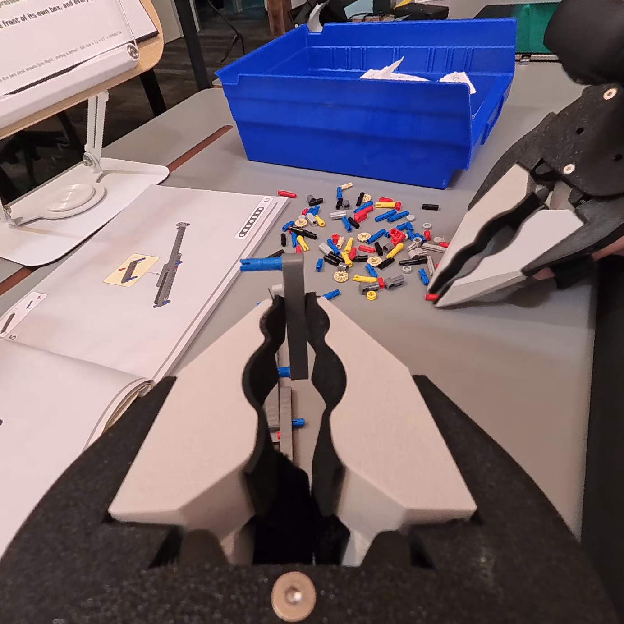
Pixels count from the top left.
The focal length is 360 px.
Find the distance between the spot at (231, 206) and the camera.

The camera's distance to the spot at (231, 206) comes out to 42.6cm.

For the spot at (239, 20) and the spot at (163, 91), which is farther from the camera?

Of the spot at (239, 20) and the spot at (163, 91), the camera is farther from the spot at (239, 20).

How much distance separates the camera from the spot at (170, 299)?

From the viewpoint of this photo, the spot at (170, 299) is 32.4cm away.

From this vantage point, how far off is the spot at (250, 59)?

The distance from the camera to the spot at (250, 59) is 47.9cm.

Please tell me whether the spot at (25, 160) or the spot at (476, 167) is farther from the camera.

For the spot at (25, 160) versus the spot at (476, 167), the deeper object is the spot at (25, 160).

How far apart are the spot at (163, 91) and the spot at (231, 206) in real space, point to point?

Going straight from the spot at (163, 91) to the spot at (231, 206) covers 341.7cm.

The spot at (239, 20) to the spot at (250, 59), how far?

The straight-line distance between the spot at (239, 20) and the spot at (250, 59) is 526.6cm.

